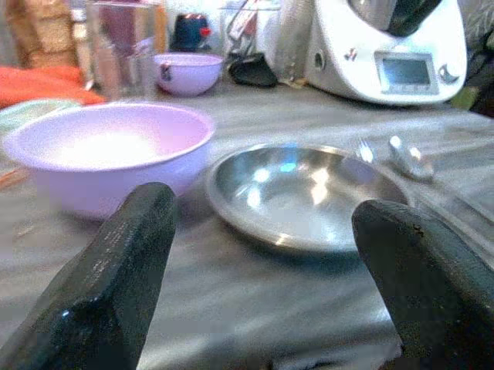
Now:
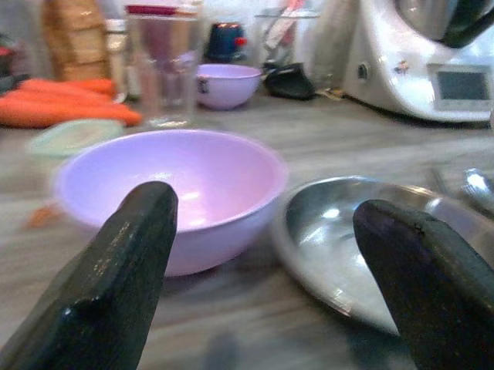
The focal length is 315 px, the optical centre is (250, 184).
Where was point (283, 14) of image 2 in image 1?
[245, 6]
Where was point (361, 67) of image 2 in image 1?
[317, 55]
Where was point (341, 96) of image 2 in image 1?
[303, 85]
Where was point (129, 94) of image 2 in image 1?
[95, 81]
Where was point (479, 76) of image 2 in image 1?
[421, 63]
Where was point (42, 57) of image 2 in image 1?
[8, 45]
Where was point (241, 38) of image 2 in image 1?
[206, 28]
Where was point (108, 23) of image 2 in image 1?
[74, 13]
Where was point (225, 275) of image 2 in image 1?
hidden
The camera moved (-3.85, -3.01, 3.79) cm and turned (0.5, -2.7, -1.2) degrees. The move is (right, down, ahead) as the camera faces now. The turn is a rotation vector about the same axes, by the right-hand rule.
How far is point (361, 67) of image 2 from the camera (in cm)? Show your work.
Match in image 1: (317, 55)
Lens distortion: small
Without the rotation = (317, 55) rotated by (-0.5, 2.7, 1.2) degrees = (335, 58)
Disparity in x = 335 - 361 = -26 px
Pixels from centre = 335 - 250 = 85 px
Depth = (focal length * move right - pixels from centre * move ahead) / disparity = (315 * (-3.85) - 85 * 3.79) / (-26) = (-1212.75 - 322.15) / (-26) = -1534.9 / (-26) = 59.0 cm
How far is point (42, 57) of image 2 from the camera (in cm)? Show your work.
Match in image 1: (8, 45)
Lens distortion: small
Without the rotation = (8, 45) rotated by (-0.5, 2.7, 1.2) degrees = (34, 48)
Disparity in y = 48 - 57 = -9 px, too small to triangulate
Depth: about 55.0 cm
